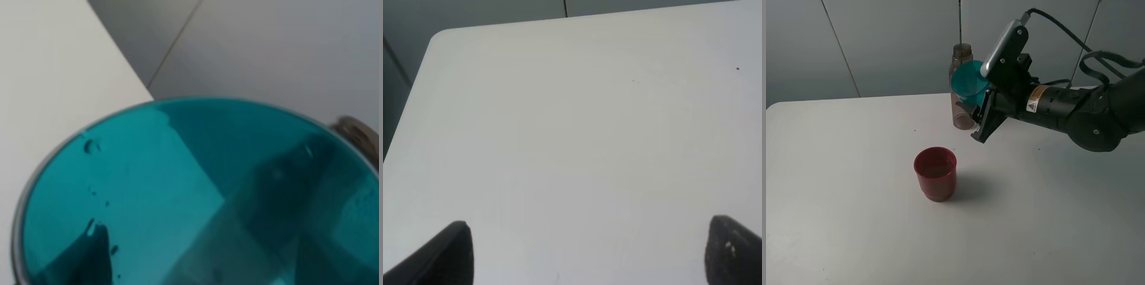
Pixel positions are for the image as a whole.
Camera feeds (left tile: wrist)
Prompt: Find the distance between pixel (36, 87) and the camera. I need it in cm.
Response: 37.6

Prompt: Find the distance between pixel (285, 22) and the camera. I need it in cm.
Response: 48.2

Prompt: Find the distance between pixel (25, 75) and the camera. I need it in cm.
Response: 37.9

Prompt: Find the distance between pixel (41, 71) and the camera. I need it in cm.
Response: 39.4

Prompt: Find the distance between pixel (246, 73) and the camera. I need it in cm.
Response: 53.8

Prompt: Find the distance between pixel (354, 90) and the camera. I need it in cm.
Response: 44.0

